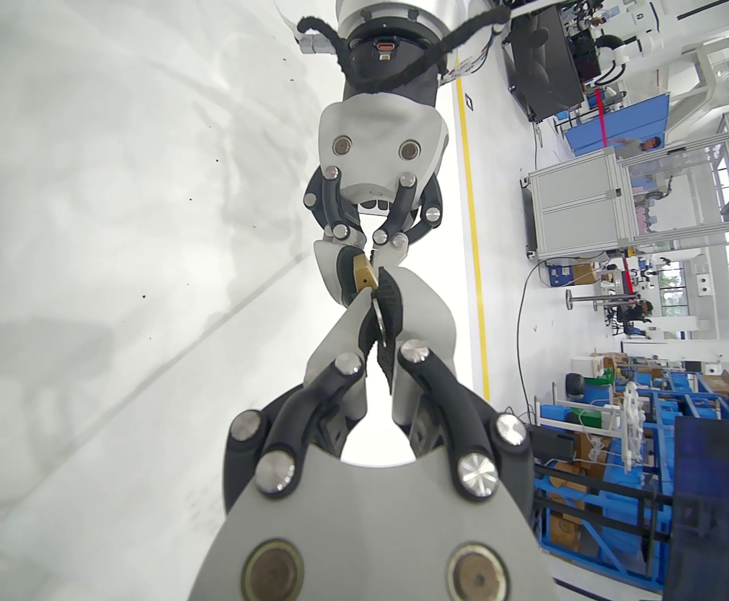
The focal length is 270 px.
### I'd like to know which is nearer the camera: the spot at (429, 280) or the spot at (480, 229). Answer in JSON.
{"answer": "spot at (429, 280)"}

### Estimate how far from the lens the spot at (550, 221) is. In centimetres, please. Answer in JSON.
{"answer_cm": 270}

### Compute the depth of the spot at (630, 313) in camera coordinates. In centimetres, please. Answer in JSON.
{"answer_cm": 553}

